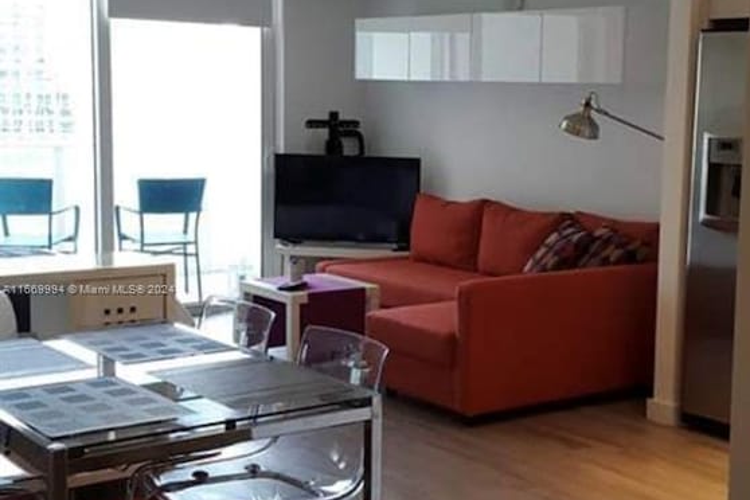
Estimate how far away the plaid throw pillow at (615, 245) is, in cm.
625.4
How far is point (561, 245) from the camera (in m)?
6.31
